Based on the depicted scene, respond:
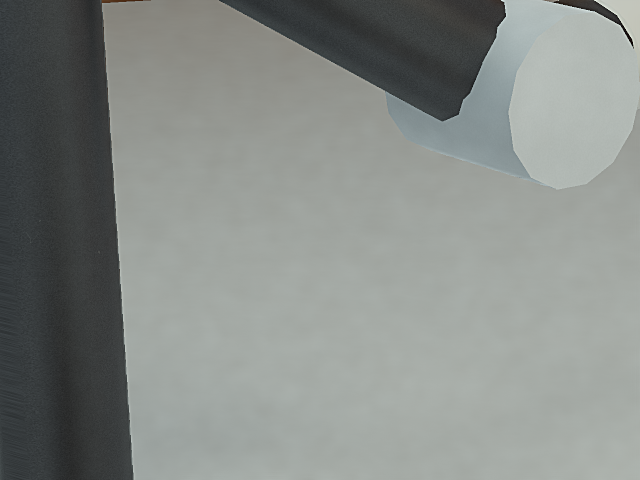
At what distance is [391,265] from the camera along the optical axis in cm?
216.0

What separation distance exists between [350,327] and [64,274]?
914 millimetres

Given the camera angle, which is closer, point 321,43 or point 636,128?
point 321,43

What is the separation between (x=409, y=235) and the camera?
2263 millimetres

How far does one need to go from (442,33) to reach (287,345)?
33.31 inches

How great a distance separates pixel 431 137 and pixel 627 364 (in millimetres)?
776

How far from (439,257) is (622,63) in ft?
3.48

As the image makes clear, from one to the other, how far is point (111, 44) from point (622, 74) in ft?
6.88

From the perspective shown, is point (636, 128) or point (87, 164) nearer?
point (87, 164)

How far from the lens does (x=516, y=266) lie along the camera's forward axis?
216.7 centimetres

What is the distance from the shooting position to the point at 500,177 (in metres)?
2.50

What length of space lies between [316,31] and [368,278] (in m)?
1.04

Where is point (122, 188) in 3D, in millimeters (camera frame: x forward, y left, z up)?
(2413, 207, 54)

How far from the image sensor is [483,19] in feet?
3.65

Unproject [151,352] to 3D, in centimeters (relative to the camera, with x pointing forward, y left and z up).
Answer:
(189.4, 13.9, -9.3)

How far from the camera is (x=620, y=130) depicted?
45.06 inches

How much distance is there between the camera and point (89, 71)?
1054 millimetres

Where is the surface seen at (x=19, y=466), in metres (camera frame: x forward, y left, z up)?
(1.106, 0.145, -0.109)

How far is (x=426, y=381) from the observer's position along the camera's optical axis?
6.042 feet

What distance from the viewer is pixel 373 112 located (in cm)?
280.1
